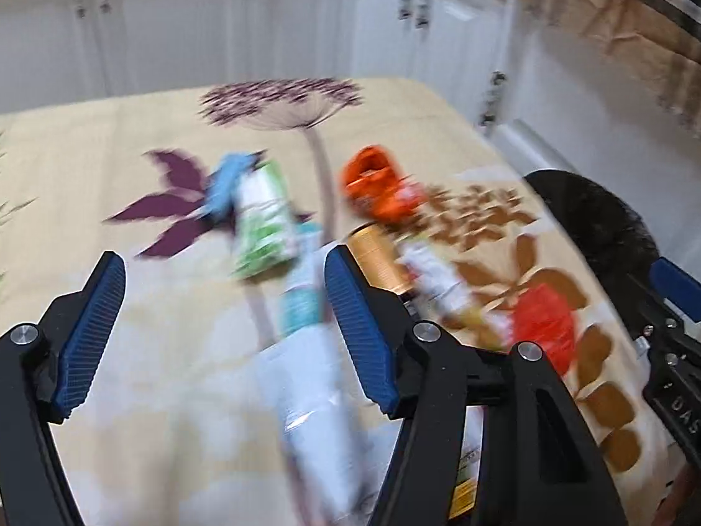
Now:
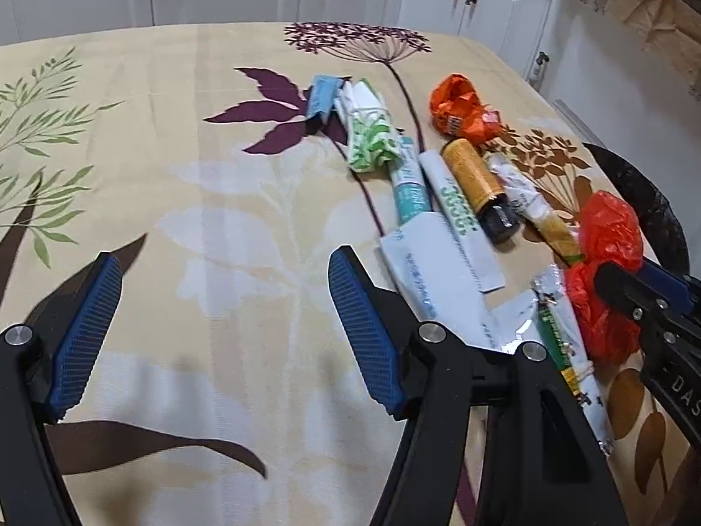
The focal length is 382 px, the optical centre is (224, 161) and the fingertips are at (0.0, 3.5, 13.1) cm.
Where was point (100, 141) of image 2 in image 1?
[12, 245]
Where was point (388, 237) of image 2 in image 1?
[267, 352]
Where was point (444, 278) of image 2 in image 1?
[313, 403]
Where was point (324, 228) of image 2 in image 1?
[206, 340]
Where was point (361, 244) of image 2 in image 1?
[242, 356]
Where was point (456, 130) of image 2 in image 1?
[368, 210]
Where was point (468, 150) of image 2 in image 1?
[377, 238]
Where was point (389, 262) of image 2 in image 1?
[261, 385]
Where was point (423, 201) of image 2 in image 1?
[312, 308]
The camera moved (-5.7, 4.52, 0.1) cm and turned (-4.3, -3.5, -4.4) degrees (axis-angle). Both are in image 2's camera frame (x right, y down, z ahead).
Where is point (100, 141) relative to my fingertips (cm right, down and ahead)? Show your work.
Match in image 1: (12, 245)
Lens distortion: too large to triangulate
Depth ≈ 25.3 cm
Right of the camera ≈ -8.5 cm
Down from the camera ≈ -1.4 cm
From the fingertips = (right, down, depth) - fingertips = (-8.5, -1.4, 25.3) - (0.0, 3.5, 13.1) = (-8.5, -4.9, 12.2) cm
Between the fingers? no
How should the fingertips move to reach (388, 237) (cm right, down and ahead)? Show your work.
Match in image 1: (267, 352)
Lens distortion: too large to triangulate
Depth ≈ 17.7 cm
Right of the camera ≈ 8.2 cm
Down from the camera ≈ 3.8 cm
From the fingertips = (right, down, depth) - fingertips = (8.2, 3.8, 17.7) - (0.0, 3.5, 13.1) = (8.2, 0.3, 4.6) cm
Between the fingers? no
